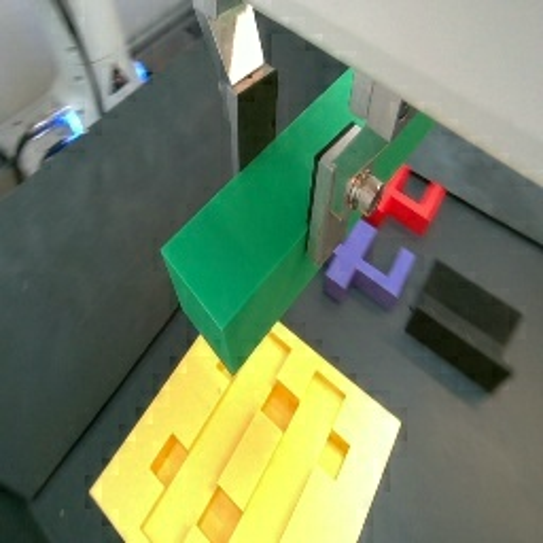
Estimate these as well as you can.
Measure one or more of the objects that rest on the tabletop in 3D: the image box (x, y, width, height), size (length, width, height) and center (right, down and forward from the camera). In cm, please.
1. black plastic block: [405, 261, 117, 131]; [11.7, 9.0, 4.8]; [25.5, 5.0, 44.4] cm
2. purple plastic block: [325, 221, 91, 87]; [10.4, 9.7, 3.0]; [14.1, 0.5, 48.8] cm

